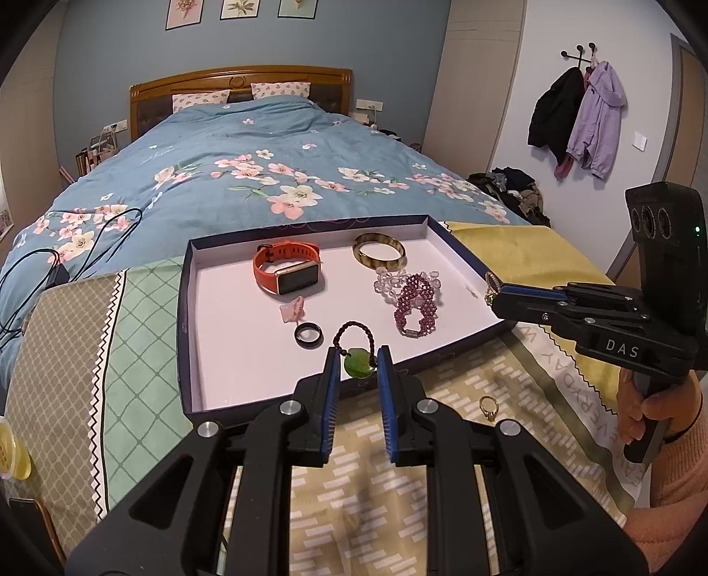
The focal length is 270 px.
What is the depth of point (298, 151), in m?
0.92
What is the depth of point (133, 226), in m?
0.43
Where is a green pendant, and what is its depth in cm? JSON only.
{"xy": [357, 367], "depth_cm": 12.9}
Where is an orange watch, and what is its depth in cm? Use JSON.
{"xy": [296, 277], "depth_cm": 24.0}
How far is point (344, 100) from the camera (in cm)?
187.4
